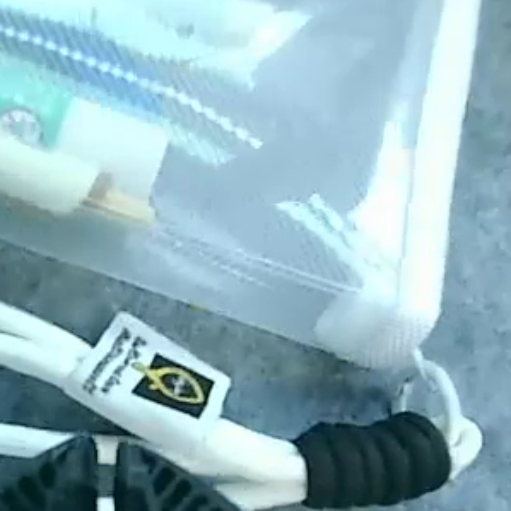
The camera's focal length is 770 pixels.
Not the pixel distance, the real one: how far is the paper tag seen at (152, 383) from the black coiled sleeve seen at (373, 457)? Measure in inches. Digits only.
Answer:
1.8
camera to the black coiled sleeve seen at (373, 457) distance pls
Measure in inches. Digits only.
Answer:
5.9
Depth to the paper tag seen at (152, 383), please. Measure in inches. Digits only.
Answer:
5.7
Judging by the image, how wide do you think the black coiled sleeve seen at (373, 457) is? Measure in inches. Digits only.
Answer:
0.6
